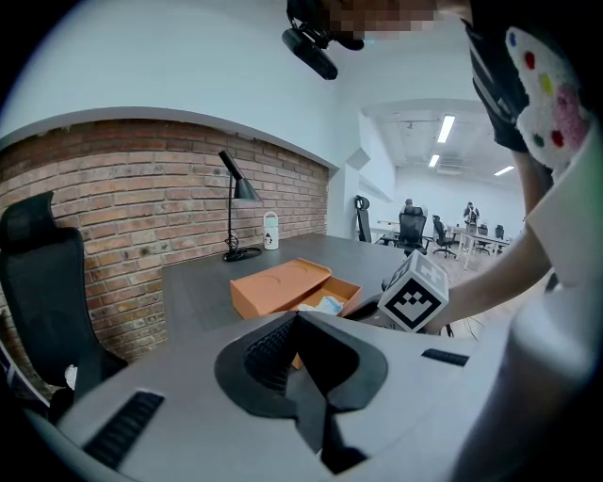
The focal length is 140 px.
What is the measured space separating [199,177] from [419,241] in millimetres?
3168

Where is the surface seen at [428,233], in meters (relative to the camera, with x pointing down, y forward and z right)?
(-0.237, 3.998, 4.531)

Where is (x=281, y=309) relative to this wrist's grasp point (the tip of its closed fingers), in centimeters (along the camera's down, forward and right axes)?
(8.6, 15.9, -4.6)

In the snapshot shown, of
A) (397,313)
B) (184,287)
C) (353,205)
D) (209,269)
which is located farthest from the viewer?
(353,205)

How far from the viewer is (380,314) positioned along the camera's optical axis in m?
0.190

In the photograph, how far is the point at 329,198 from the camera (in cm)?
151.7

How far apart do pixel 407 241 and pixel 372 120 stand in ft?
8.775

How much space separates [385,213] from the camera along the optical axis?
4.651 m

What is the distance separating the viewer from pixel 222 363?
0.043 meters

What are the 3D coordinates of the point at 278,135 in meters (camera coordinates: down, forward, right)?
(-0.643, 0.739, -0.130)

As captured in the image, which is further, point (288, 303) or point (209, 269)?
point (209, 269)

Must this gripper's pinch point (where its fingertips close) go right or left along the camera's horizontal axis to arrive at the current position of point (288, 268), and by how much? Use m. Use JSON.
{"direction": "left", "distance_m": 0.042}

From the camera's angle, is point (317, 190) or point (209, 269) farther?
point (317, 190)

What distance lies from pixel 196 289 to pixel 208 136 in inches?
29.12

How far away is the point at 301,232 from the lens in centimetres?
127.3

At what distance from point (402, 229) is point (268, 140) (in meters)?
2.685

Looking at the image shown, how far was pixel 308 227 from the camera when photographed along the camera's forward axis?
1349mm

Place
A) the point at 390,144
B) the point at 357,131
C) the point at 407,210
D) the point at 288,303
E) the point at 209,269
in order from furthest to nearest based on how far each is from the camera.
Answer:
the point at 390,144 → the point at 407,210 → the point at 357,131 → the point at 209,269 → the point at 288,303

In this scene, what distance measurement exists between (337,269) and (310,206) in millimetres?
854

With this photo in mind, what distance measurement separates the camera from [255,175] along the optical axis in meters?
0.834

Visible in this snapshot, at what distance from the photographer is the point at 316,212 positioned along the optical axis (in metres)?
1.408

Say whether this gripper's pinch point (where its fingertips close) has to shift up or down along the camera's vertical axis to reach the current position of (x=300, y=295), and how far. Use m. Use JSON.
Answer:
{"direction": "down", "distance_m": 0.069}

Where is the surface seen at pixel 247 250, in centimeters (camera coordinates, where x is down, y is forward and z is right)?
(5.9, 78.6, -30.3)

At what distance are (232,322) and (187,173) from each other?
694 millimetres

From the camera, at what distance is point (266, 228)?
81.6 cm

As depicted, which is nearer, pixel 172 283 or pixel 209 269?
pixel 172 283

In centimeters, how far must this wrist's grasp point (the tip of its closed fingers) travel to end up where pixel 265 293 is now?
21.8
